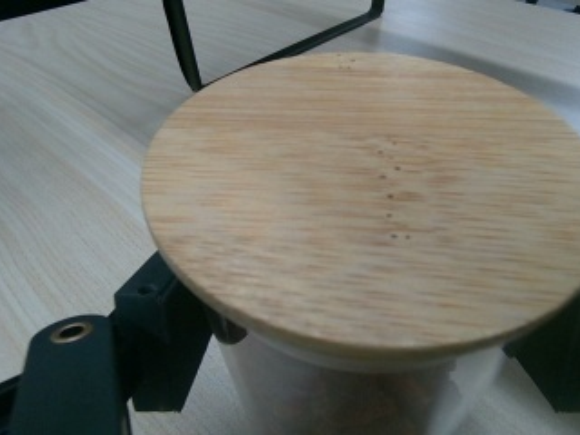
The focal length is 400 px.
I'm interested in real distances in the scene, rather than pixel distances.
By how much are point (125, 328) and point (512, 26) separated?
1.800 ft

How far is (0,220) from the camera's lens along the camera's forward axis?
250 mm

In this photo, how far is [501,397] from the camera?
0.159 meters

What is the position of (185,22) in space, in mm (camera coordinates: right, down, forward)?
(-84, -158, 325)

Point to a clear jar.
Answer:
(343, 388)

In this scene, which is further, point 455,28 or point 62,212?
point 455,28

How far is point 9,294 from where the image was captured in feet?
0.692

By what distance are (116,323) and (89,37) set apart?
488mm

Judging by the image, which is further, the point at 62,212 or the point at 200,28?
the point at 200,28

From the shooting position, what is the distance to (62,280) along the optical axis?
0.709 feet

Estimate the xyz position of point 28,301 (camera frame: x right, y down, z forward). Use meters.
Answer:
(-0.131, 0.042, 0.207)

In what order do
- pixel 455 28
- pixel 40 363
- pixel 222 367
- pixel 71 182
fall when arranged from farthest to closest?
pixel 455 28
pixel 71 182
pixel 222 367
pixel 40 363

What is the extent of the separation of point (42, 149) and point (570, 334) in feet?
1.112

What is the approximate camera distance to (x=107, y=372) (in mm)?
57

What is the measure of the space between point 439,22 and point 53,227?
464 mm

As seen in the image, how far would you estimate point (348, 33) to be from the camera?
45.0 centimetres

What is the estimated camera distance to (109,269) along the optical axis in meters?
0.220

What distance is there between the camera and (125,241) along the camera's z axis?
23.3 cm
